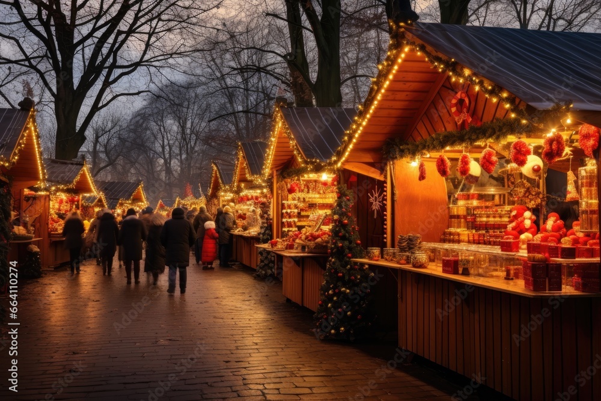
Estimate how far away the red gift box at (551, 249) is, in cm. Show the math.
Edge pixels: (540, 250), (559, 250)
True size: about 17.5 cm
Size in the image = 559 - 540 = 19 px
Focal length: about 600 px
Depth = focal length * true size / size in the image = 600 * 17.5 / 19 = 552.6 cm
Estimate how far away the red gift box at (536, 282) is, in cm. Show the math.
Edge pixels: (524, 283), (546, 285)
True size: about 18.9 cm
Size in the image = sqrt((546 - 524)^2 + (285 - 283)^2) = 22 px
Depth = focal length * true size / size in the image = 600 * 18.9 / 22 = 515.5 cm
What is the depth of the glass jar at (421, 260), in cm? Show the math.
Edge pixels: (411, 259), (429, 259)
True size: about 21.8 cm
Size in the image = 429 - 411 = 18 px
Depth = focal length * true size / size in the image = 600 * 21.8 / 18 = 726.7 cm
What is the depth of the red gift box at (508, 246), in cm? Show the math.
Edge pixels: (499, 245), (519, 246)
True size: about 20.6 cm
Size in the image = sqrt((519 - 499)^2 + (246 - 245)^2) = 20 px
Depth = focal length * true size / size in the image = 600 * 20.6 / 20 = 618.0 cm
